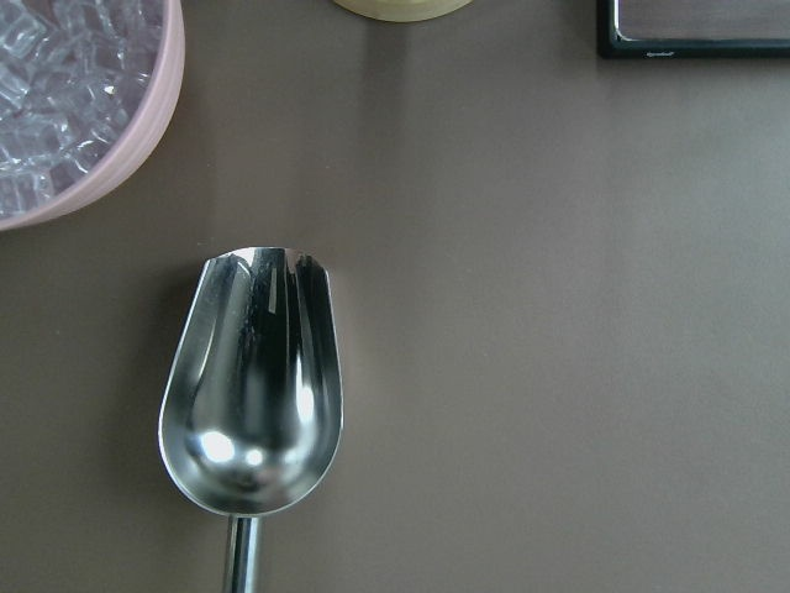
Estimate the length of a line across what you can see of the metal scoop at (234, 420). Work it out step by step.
Actual span ≈ 9.7 cm
Edge pixels: (159, 420), (341, 420)
Apparent span = 341 - 159 = 182 px
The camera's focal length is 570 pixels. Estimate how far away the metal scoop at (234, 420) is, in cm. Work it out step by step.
Distance = focal length · actual span / apparent span = 570 · 9.7 / 182 = 30.4 cm
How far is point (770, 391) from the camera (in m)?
0.35
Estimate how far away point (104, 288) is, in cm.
34.2
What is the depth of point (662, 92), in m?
0.35
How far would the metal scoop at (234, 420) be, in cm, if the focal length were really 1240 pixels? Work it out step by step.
Distance = focal length · actual span / apparent span = 1240 · 9.7 / 182 = 66.1 cm
